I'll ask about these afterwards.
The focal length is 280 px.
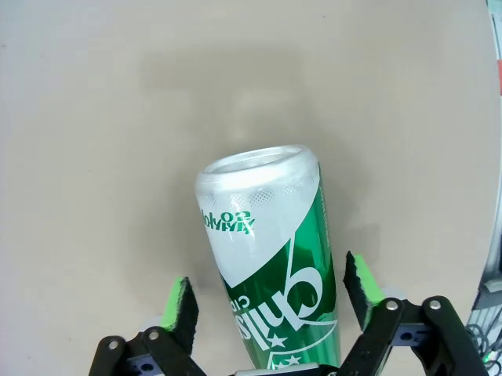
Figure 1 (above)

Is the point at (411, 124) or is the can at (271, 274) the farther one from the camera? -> Probably the point at (411, 124).
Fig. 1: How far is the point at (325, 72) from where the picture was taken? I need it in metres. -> Estimated at 0.135 m.
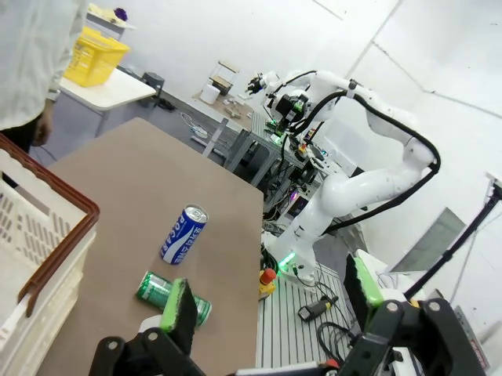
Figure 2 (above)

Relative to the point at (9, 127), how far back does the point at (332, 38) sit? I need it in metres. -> Close to 2.573 m.
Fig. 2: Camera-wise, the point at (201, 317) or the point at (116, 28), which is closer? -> The nearer one is the point at (201, 317).
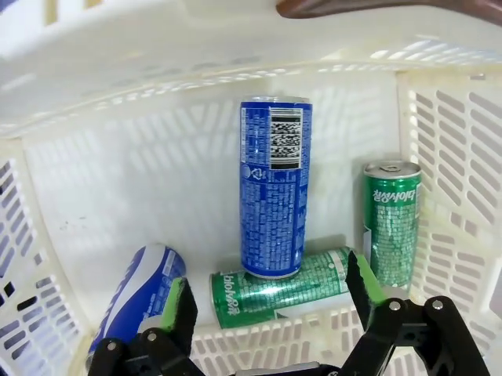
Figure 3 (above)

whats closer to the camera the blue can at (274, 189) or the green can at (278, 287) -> It looks like the blue can is nearer.
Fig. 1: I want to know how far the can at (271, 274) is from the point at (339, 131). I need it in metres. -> roughly 0.085 m
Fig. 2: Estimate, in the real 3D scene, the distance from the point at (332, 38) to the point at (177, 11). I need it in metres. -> I'd say 1.995 m.
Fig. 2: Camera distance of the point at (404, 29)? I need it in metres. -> It's roughly 2.817 m from the lens.
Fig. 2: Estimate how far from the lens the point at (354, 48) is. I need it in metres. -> Roughly 3.081 m.
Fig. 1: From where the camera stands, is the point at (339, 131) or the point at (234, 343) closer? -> The point at (339, 131), by the look of it.
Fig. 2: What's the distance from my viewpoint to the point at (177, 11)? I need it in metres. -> Looks like 3.061 m.
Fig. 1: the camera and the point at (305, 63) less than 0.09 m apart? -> No
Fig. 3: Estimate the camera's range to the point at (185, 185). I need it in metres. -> The camera is 0.234 m from the point at (185, 185).
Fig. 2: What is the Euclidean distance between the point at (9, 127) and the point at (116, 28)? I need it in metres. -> Around 3.286 m.
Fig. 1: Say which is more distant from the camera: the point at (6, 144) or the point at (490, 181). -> It's the point at (490, 181).
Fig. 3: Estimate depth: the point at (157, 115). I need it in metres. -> 0.214 m.
